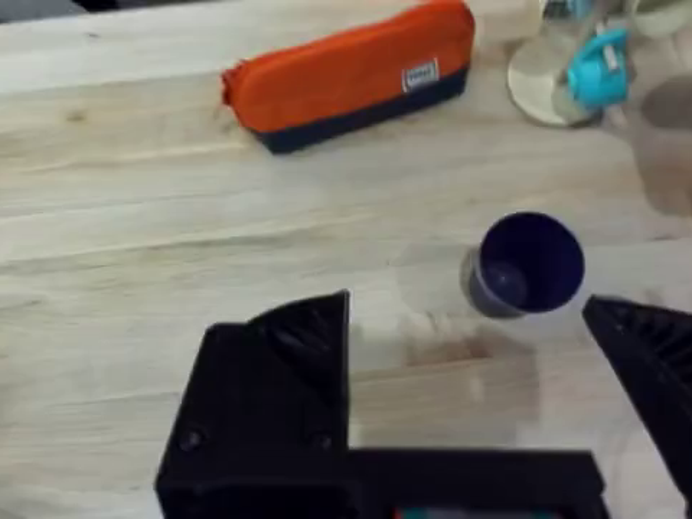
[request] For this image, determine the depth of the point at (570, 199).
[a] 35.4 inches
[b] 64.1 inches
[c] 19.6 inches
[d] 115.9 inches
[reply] [c]
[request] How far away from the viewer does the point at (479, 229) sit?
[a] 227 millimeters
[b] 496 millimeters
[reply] [b]
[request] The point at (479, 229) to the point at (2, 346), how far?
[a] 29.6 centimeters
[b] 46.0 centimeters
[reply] [b]
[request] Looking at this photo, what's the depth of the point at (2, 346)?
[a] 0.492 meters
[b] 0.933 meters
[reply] [a]
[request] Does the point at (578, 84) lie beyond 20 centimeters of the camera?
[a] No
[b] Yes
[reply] [b]
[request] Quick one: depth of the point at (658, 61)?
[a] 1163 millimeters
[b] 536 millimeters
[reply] [b]
